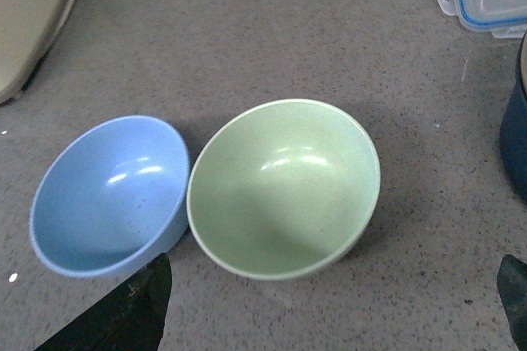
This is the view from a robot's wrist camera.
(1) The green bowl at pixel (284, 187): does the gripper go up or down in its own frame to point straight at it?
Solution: Down
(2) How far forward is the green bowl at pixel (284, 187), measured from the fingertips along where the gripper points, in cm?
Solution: Around 19.6 cm
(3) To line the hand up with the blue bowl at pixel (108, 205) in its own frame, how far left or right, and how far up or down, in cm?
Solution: Left by 16.6 cm and down by 12.2 cm
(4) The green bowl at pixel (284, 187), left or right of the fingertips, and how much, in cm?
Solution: Left by 1.5 cm
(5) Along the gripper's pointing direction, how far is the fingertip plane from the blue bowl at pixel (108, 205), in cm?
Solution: Around 20.3 cm
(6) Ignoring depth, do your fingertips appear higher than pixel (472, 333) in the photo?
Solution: Yes
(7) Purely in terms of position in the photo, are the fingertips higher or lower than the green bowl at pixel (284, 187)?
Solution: Lower
